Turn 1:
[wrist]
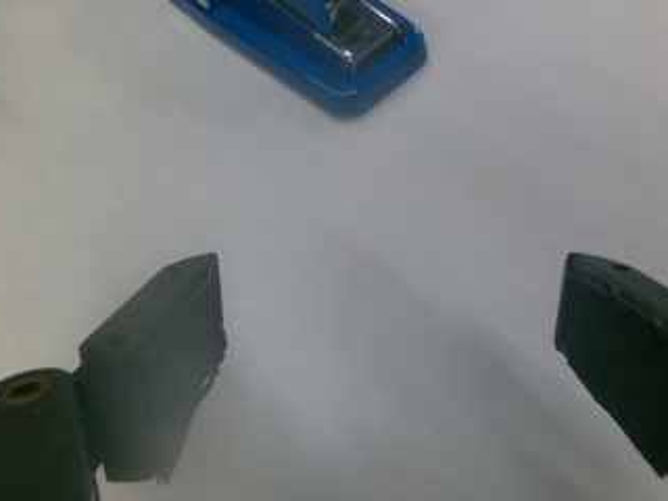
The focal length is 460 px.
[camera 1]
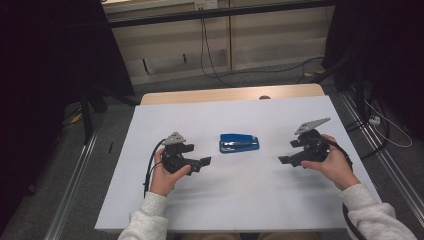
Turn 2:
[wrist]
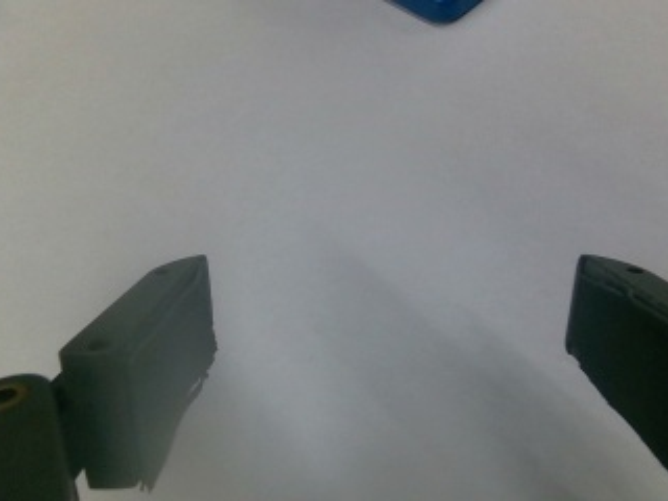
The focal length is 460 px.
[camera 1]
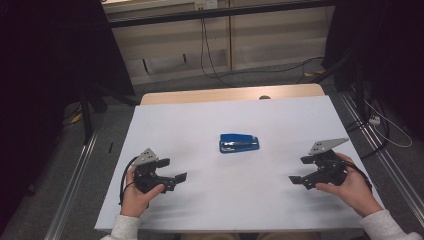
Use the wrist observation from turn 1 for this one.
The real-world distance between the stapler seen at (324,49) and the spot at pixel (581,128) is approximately 0.10 m.
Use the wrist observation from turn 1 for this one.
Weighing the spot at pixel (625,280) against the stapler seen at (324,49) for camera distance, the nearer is the spot at pixel (625,280).
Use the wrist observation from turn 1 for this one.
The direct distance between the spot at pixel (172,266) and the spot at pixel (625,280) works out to 0.09 m.
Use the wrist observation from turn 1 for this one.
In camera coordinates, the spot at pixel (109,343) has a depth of 0.07 m.
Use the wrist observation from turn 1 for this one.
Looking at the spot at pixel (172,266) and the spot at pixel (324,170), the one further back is the spot at pixel (324,170).
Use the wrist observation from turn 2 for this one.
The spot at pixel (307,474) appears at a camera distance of 0.12 m.
